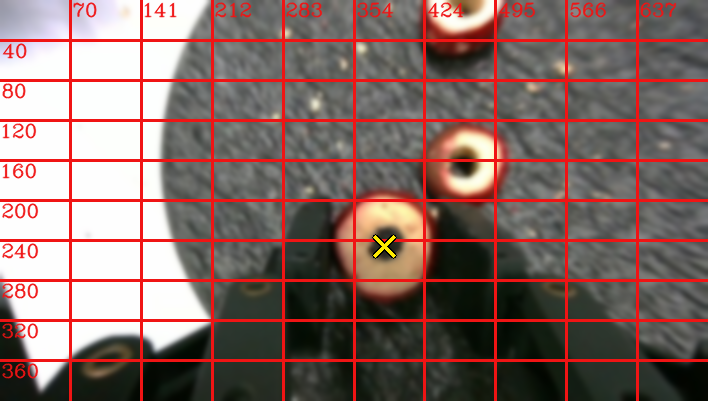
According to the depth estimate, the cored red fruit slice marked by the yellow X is 9.7 centimetres from the camera.
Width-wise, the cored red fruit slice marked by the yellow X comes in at 2.6 centimetres.
